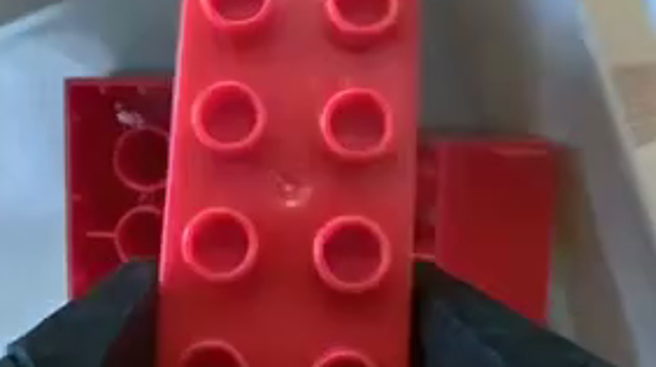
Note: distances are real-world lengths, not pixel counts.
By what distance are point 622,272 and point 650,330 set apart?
1.0 cm

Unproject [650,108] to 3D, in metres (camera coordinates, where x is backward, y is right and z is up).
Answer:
(-0.171, 0.068, 0.016)

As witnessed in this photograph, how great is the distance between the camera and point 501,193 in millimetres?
138

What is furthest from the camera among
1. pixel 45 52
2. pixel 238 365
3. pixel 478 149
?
pixel 45 52

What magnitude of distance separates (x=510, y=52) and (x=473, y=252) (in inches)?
1.97

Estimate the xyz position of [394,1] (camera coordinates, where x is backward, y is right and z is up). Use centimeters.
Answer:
(-10.2, 0.8, 2.4)

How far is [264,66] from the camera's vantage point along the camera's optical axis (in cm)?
10.2

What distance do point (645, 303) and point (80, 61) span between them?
0.398ft

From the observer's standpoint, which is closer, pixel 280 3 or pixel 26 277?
pixel 280 3

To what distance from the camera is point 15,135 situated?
166 millimetres

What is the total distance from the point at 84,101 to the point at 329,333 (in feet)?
0.245

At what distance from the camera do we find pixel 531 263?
0.139 metres

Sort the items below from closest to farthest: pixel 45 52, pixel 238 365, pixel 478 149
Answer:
1. pixel 238 365
2. pixel 478 149
3. pixel 45 52

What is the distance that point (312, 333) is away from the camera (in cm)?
9.7

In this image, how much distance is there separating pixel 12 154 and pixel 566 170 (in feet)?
0.386

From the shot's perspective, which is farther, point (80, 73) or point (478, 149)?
point (80, 73)

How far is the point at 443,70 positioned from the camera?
0.546 feet

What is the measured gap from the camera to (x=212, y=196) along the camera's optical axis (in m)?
0.099

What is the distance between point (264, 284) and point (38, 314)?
0.097m

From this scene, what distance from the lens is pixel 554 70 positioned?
131mm

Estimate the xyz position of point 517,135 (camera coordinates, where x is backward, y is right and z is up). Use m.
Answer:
(-0.169, 0.040, 0.010)

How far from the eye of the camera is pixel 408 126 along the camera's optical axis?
0.102 metres
